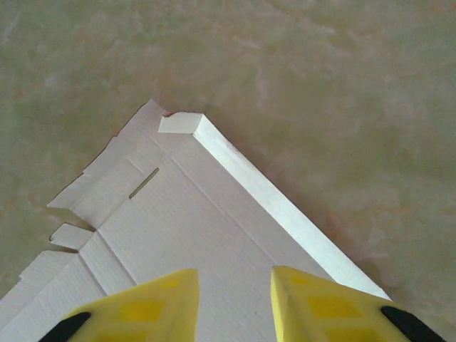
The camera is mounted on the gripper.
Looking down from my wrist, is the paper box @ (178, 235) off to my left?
yes
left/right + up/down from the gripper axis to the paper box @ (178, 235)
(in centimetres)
4.8 centimetres left / 8.3 centimetres down
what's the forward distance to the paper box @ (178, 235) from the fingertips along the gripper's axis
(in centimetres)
13.1 centimetres
